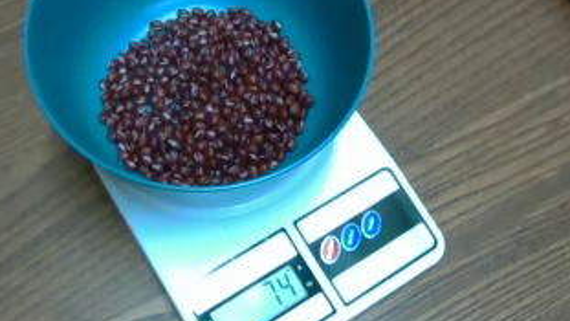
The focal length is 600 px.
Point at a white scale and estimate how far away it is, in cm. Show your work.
Location: (279, 255)
Endpoints: (164, 283), (385, 150)
Size in the image = sqrt((385 - 164)^2 + (283 - 150)^2) = 258 px
Actual size: about 15.0 cm
Depth = focal length * actual size / size in the image = 600 * 15.0 / 258 = 34.9 cm
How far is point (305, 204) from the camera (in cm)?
34.2
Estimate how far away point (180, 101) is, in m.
0.33
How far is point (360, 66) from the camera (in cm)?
29.1
